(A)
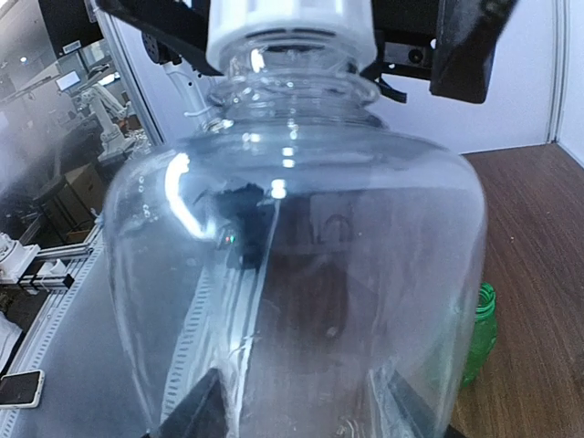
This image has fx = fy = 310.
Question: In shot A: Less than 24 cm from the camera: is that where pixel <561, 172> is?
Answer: no

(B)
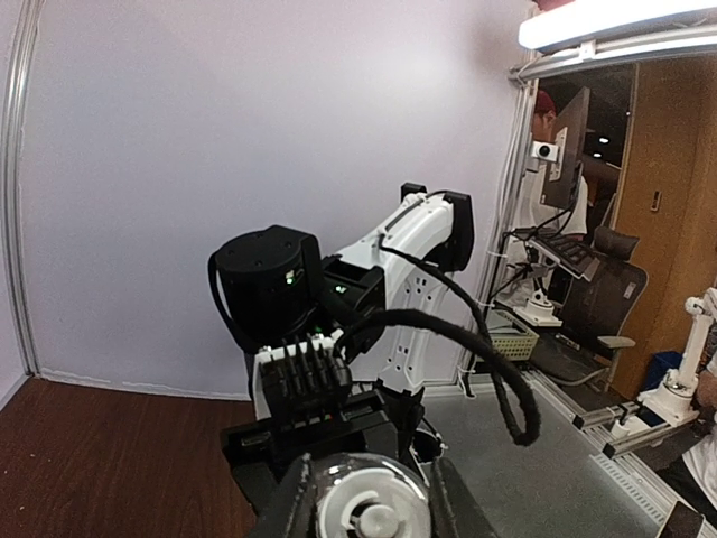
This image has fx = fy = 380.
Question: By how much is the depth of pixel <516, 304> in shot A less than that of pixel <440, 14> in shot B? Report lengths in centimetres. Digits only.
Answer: 28.5

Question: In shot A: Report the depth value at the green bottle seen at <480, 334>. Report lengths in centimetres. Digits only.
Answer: 21.0

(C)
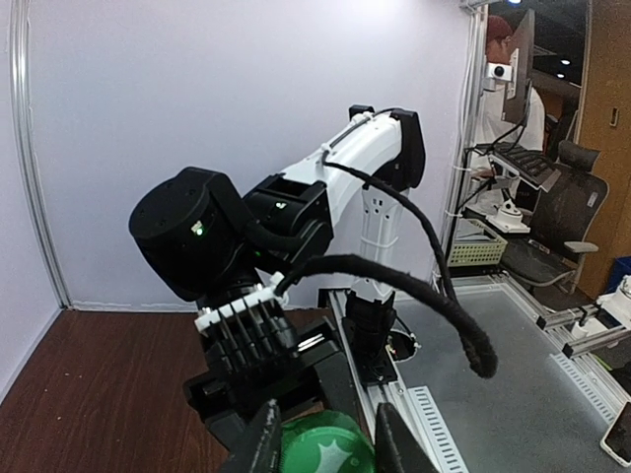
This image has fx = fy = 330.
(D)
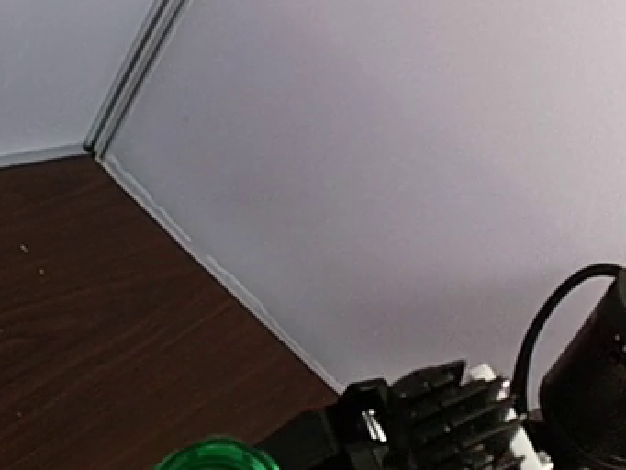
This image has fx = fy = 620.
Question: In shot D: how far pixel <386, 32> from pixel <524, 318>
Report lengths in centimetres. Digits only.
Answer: 36.7

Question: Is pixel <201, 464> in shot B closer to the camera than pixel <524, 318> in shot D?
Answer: yes

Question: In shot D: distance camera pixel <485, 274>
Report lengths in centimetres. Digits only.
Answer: 70.1

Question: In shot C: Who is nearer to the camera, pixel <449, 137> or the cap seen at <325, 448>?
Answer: cap seen at <325, 448>

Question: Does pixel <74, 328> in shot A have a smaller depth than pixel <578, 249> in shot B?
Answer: yes

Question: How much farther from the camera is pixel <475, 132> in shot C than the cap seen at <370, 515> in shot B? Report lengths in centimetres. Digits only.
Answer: 60.3

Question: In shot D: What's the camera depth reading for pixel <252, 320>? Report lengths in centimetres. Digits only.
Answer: 75.3

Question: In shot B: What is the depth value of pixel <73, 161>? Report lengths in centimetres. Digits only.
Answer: 53.7

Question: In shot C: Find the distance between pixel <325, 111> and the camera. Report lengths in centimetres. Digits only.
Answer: 63.7

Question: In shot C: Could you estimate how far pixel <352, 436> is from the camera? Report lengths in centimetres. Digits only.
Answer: 8.1

